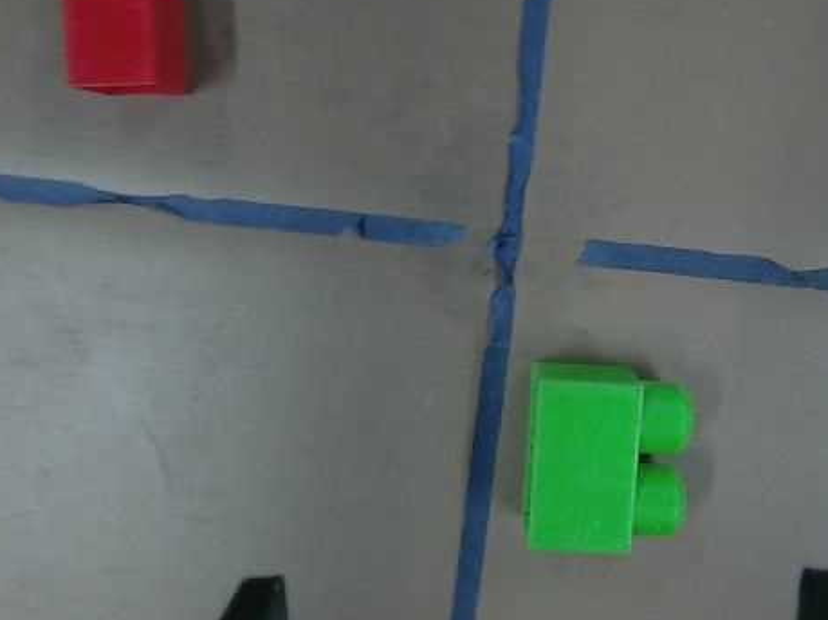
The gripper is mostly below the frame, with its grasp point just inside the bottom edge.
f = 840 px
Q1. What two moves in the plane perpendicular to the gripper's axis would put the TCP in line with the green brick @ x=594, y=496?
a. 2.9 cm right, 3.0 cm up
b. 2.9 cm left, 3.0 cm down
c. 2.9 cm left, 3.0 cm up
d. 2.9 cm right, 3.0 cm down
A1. d

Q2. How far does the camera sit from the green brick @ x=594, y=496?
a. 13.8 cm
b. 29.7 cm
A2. b

